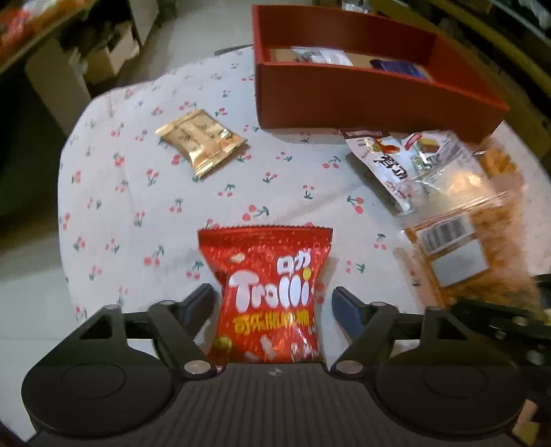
<question>10cm: is point (x=100, y=348) farther than that from the camera? Yes or no?</question>
<answer>no</answer>
<question>What is the distance between the camera and point (x=117, y=144)?</question>
<answer>20.8cm</answer>
<question>Say whether point (x=170, y=262) sits closer to the lens than point (x=372, y=190) does. Yes or no?</question>
<answer>yes</answer>
